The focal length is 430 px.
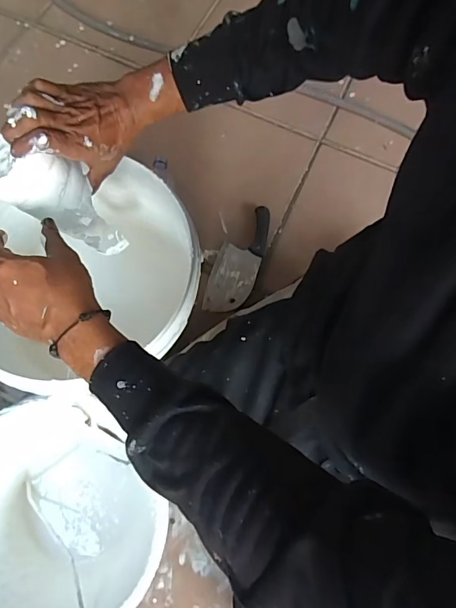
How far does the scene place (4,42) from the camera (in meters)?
0.968

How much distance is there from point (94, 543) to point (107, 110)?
2.062ft

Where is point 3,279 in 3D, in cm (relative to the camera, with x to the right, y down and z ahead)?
(-19.8, -2.2, 35.8)

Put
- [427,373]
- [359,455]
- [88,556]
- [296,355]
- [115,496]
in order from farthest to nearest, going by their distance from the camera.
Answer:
[115,496] > [88,556] > [296,355] > [359,455] > [427,373]

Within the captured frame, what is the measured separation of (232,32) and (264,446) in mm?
379

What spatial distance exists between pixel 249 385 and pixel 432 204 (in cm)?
34.6

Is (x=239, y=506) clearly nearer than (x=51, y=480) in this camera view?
Yes

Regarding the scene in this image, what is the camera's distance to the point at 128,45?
0.987 meters

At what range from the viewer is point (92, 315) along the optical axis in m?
0.346

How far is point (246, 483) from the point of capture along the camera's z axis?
0.967ft

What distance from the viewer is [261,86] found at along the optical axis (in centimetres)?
44.0

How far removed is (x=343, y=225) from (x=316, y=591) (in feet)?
2.506

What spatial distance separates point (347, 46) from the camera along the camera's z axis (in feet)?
1.147

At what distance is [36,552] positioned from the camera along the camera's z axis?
2.105ft

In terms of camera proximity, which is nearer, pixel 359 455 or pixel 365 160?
pixel 359 455

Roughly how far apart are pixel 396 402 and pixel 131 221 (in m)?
0.497

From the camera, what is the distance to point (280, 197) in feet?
3.085

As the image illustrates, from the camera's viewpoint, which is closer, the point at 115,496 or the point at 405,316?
the point at 405,316

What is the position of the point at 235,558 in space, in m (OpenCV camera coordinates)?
(0.003, 0.160, 0.289)

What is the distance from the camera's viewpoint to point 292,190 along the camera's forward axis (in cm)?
94.4

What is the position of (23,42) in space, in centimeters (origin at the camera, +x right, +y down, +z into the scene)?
(-51.4, -65.9, 98.1)

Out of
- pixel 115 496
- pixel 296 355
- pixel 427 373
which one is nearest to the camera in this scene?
pixel 427 373

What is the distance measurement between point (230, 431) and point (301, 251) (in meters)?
0.631
